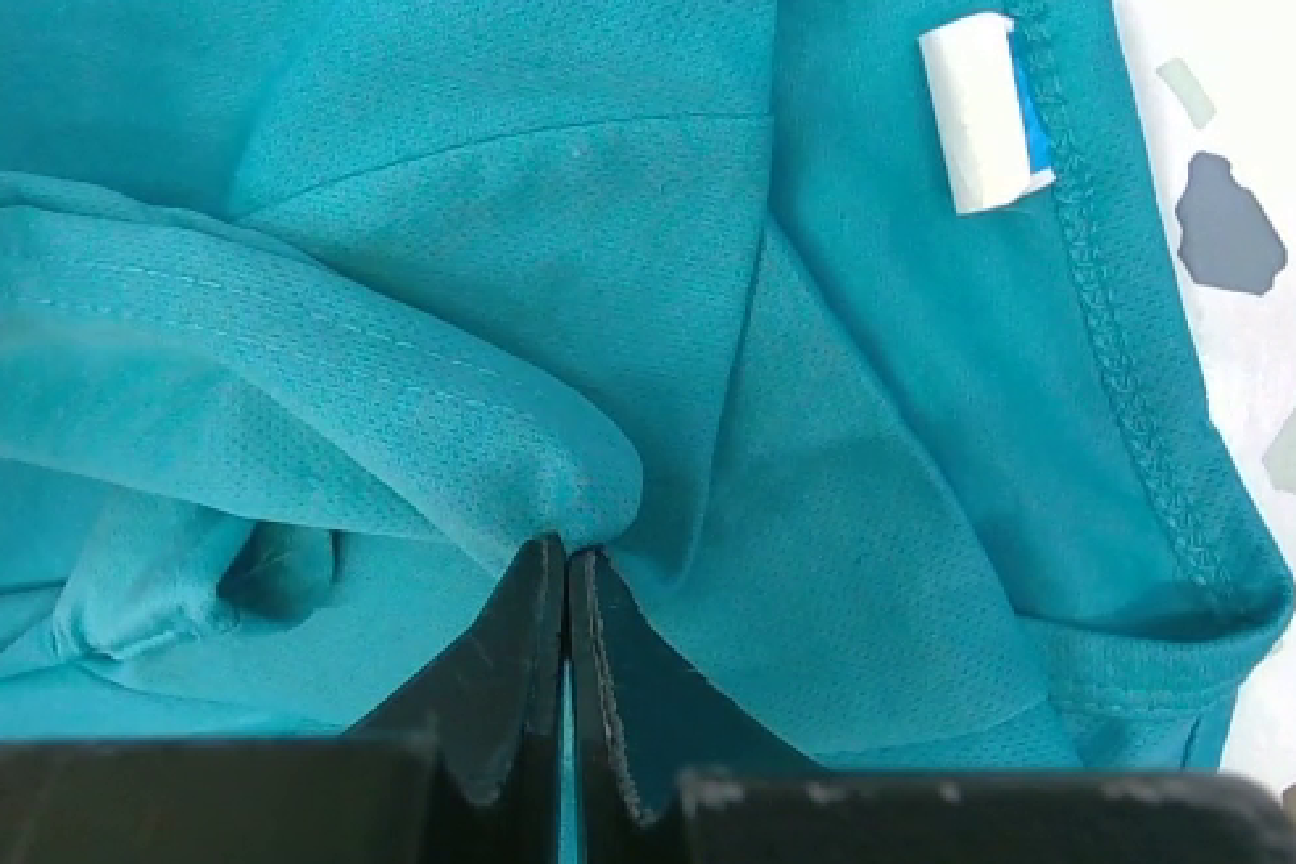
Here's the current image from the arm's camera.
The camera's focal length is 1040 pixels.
Q: How much does the white tag measure along its longest side?
1: 0.2 inches 2: 1.0 inches 3: 0.3 inches 4: 0.6 inches
A: 2: 1.0 inches
Q: From this vantage point, how far off is the white tag?
1: 5.5 inches 2: 3.2 inches
A: 1: 5.5 inches
